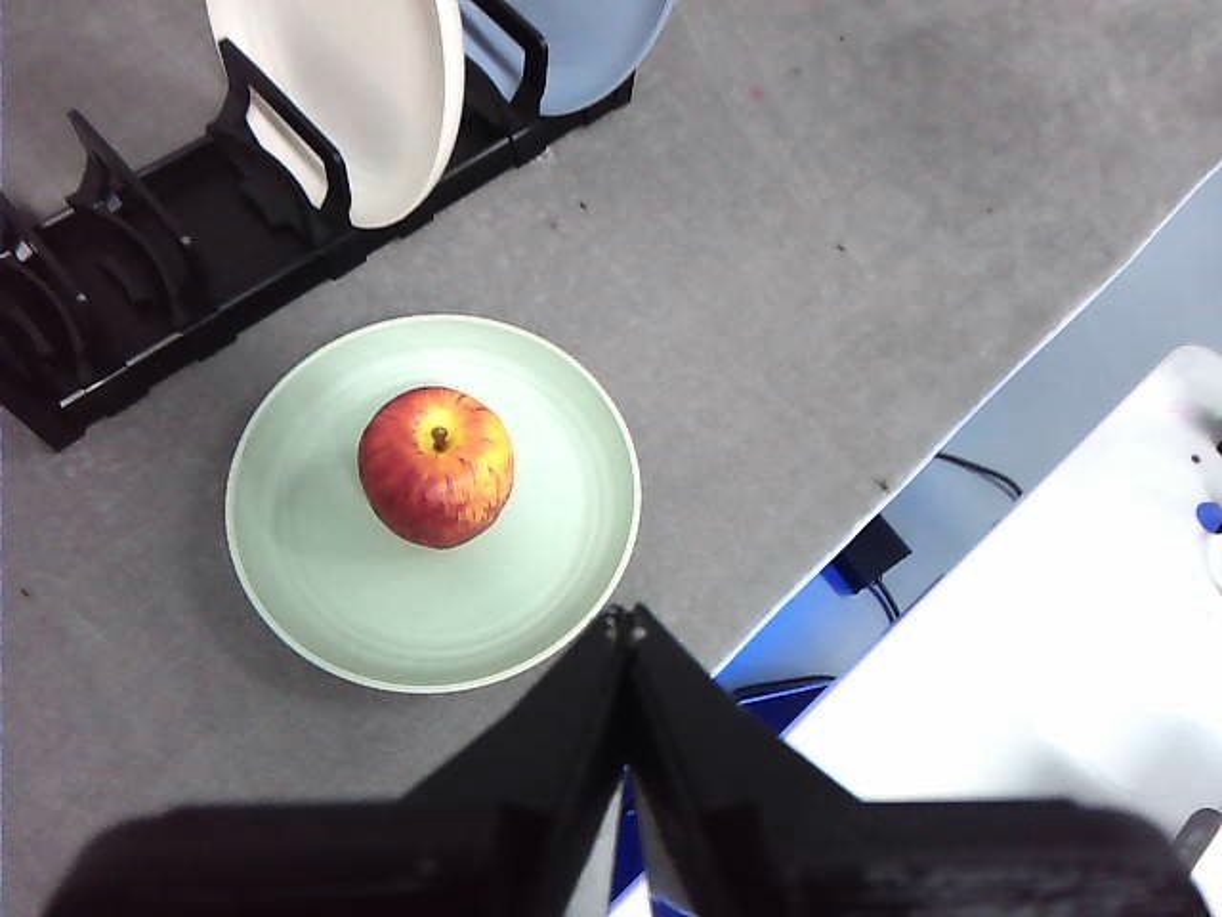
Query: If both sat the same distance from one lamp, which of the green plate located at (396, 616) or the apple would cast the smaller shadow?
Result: the apple
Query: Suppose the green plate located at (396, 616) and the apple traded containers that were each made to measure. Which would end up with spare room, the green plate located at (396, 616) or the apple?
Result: the apple
